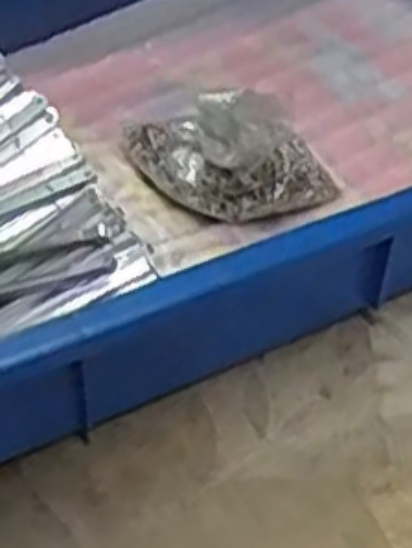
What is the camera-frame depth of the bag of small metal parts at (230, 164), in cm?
53.6
